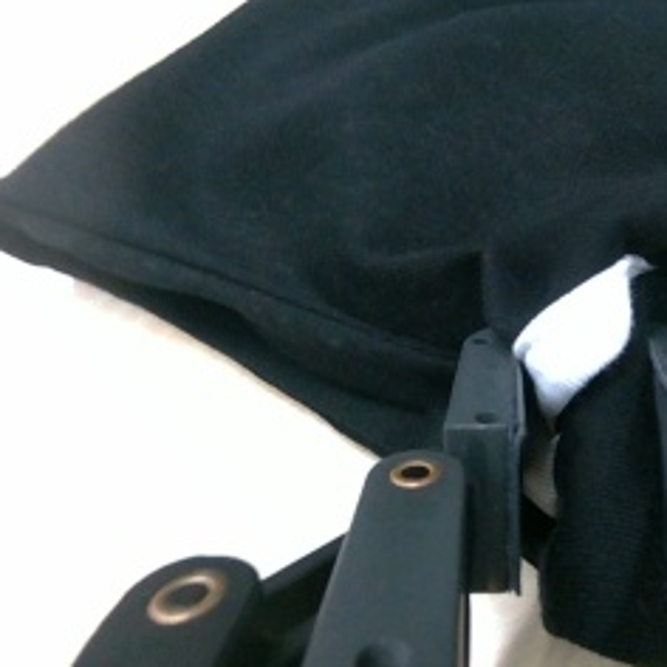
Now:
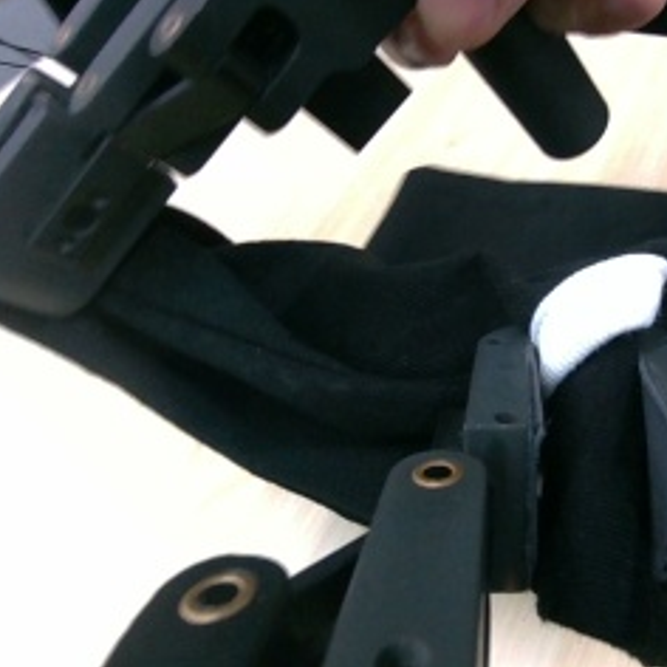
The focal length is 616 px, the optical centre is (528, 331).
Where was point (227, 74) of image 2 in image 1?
moved
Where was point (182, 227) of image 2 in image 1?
moved
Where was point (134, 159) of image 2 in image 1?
moved
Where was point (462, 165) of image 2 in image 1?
out of view
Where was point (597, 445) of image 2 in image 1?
moved
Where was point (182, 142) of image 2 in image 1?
moved
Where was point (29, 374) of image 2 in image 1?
out of view
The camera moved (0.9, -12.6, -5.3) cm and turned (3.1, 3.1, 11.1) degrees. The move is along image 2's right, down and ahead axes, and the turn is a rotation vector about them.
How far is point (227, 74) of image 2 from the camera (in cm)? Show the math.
Match in image 1: it moved, so can't triangulate
Depth by eye ≈ 7.9 cm
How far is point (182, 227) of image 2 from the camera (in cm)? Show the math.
Match in image 1: it moved, so can't triangulate
Depth by eye ≈ 12.5 cm
